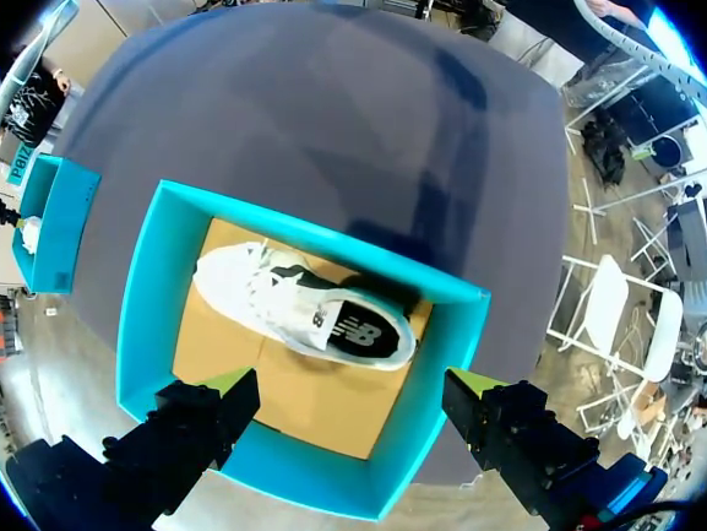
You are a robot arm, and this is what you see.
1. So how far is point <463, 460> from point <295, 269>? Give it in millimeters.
roughly 431 millimeters
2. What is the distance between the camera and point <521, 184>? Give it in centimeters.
roughly 38.1 centimeters
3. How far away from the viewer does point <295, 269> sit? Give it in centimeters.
roughly 29.8 centimeters
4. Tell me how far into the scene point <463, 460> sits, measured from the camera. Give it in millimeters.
roughly 331 millimeters
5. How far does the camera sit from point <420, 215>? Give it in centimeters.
roughly 36.9 centimeters
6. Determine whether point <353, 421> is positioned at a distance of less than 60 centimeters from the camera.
yep
